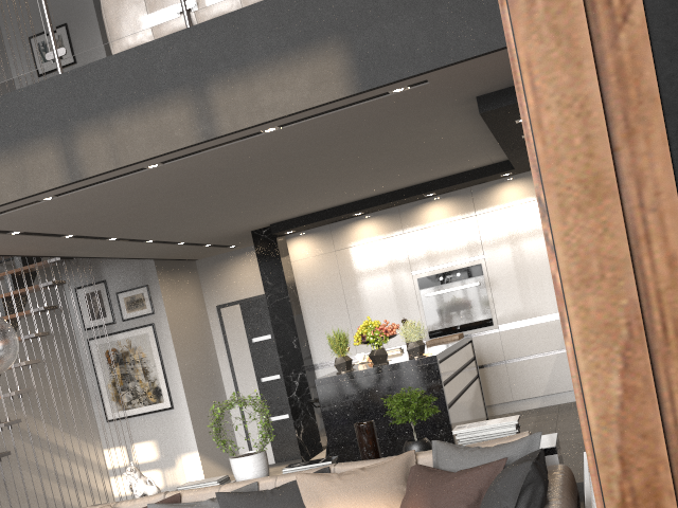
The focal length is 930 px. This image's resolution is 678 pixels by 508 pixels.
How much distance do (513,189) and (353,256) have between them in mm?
1712

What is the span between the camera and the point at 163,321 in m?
10.3

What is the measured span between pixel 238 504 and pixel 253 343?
686cm

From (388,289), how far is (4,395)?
419cm

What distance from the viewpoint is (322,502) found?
14.1ft

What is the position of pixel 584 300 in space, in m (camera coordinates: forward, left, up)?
(0.60, -0.15, -0.03)

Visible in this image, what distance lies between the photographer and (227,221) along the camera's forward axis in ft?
28.4

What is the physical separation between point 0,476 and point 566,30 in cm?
885

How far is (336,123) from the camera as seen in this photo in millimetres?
5635

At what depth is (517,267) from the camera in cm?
949

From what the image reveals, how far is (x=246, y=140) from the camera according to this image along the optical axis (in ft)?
18.0

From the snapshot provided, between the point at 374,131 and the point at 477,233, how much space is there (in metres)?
3.65

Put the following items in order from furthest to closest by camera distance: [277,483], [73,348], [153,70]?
[73,348] → [153,70] → [277,483]

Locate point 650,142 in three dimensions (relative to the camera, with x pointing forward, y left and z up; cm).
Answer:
(60, -19, 6)

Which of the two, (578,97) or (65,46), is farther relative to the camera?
(65,46)

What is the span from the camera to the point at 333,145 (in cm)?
628

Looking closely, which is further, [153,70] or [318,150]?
[318,150]

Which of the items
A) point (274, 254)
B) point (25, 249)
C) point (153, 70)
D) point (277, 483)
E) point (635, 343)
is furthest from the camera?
point (274, 254)

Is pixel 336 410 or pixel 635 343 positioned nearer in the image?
pixel 635 343

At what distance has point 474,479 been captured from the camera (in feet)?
12.9

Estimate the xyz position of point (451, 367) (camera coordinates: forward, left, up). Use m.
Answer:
(7.13, -0.86, -0.87)

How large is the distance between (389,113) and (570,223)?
519 centimetres

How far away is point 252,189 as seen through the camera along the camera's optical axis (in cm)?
726
